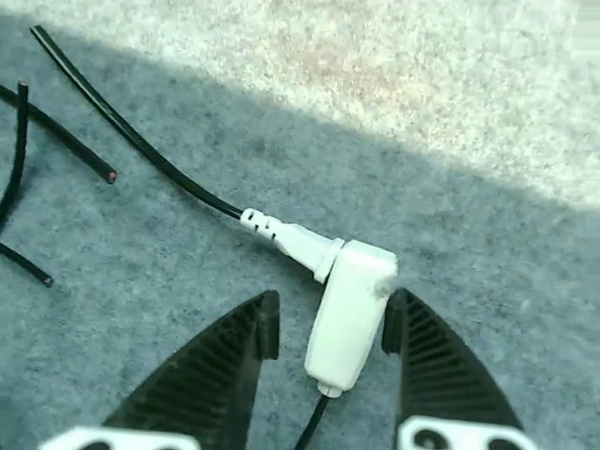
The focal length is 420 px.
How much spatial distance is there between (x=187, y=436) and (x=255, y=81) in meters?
0.142

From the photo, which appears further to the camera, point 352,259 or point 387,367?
point 387,367

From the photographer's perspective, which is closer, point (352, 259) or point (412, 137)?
point (352, 259)

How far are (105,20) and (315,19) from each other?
94 mm

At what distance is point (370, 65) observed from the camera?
17.2 cm

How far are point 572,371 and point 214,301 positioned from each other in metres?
0.143

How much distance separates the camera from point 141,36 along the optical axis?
18.6 cm

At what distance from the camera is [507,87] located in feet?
0.538

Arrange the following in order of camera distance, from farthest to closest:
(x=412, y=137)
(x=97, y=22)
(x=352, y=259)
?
(x=97, y=22) → (x=412, y=137) → (x=352, y=259)

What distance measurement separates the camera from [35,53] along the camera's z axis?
19.3cm

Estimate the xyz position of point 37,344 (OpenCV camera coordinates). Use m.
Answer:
(-0.123, 0.054, 0.191)

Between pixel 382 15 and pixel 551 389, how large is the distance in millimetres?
159

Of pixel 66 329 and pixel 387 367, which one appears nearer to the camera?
pixel 387 367

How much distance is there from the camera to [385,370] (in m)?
0.169

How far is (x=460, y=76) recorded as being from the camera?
167 millimetres

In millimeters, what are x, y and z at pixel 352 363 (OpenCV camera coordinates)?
(15, 49, 150)

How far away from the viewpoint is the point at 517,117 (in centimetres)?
16.3

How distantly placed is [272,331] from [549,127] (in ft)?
0.427

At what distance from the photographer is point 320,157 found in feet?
0.571

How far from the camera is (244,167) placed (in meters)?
0.179

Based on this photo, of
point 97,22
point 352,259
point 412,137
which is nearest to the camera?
point 352,259

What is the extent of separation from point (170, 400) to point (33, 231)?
149mm

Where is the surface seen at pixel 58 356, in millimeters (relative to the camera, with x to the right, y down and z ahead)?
(-113, 59, 190)
